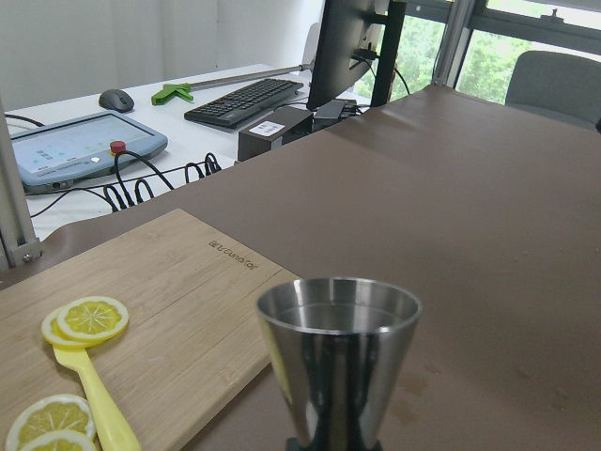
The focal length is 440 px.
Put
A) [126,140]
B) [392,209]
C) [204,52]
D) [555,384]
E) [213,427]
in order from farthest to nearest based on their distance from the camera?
[204,52], [126,140], [392,209], [555,384], [213,427]

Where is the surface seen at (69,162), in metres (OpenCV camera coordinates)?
(-0.436, -0.124, 0.820)

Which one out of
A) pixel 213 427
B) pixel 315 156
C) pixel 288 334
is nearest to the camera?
pixel 288 334

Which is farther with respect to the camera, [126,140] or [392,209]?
[126,140]

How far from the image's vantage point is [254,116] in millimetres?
1190

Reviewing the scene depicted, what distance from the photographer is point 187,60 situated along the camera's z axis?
232.5cm

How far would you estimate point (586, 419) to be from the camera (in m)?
0.389

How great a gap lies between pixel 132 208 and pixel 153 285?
175mm

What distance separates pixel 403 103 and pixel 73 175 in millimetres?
780

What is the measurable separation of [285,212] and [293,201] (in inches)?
1.33

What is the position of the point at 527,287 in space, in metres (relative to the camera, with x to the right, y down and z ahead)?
(0.280, 0.073, 0.541)

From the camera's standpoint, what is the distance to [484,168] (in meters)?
0.830

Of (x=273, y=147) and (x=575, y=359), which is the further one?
(x=273, y=147)

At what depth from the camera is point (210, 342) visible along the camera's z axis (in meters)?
0.392

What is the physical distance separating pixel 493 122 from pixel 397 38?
31.1cm

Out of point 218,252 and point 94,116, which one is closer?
point 218,252

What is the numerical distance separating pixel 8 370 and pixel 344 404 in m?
0.339

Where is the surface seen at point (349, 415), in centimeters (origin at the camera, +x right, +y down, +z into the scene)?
(1.3, 5.1, 11.8)

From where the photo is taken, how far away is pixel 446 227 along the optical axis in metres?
0.635

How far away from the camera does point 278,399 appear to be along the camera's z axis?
1.219 ft

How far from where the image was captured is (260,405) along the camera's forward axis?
0.365 m

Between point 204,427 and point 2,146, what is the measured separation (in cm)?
30.9

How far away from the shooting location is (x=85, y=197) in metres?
0.752
